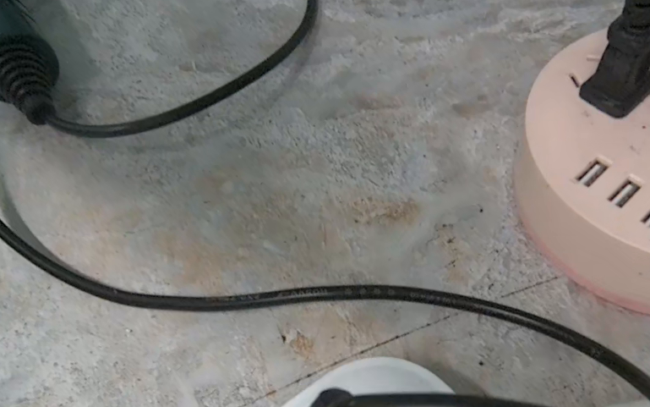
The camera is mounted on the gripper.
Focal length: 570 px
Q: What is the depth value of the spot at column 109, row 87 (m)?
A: ~0.291 m
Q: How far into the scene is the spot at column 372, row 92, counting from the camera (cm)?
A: ~26.6 cm
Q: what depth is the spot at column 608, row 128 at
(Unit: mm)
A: ~193 mm
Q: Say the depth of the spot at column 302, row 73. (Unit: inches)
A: ~11.1 in
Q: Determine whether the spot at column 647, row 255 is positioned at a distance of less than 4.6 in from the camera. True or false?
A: false
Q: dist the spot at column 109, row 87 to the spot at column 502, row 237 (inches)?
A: ~7.6 in
